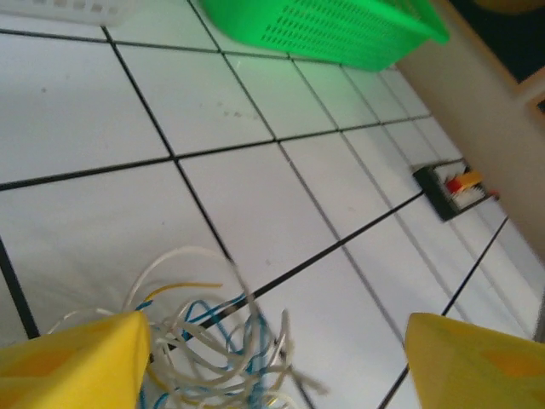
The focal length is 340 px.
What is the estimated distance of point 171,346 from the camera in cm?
15.9

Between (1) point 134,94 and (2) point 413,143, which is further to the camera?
(2) point 413,143

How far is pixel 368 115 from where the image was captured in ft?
1.361

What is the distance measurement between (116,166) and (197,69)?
0.409ft

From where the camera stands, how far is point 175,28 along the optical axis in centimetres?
28.3

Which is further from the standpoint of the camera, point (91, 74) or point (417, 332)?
point (91, 74)

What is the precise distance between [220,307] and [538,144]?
59.0 cm

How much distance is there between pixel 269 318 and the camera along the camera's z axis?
0.197 m

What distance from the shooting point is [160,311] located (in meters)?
0.165

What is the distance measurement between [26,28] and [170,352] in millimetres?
206

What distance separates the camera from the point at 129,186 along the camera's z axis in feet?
0.619

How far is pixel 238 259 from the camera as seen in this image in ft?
0.673

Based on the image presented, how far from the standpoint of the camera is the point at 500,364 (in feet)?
0.226

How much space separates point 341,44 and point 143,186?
29.5 cm

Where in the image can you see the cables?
(204, 341)

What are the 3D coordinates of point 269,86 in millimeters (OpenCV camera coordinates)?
(-1, -114, 321)

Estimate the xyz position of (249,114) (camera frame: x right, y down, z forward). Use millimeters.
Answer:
(-18, -77, 282)
